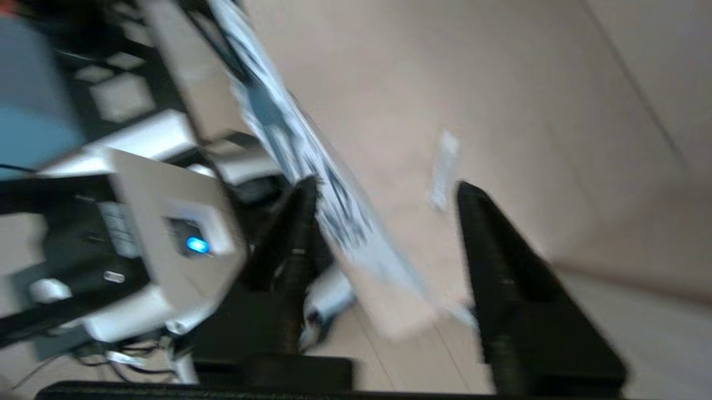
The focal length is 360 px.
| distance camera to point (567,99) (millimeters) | 369 |
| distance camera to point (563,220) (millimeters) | 350 |
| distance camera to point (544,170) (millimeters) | 361 |
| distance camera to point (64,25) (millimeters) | 457 |
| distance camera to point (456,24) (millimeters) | 388 |
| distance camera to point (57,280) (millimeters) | 244 |
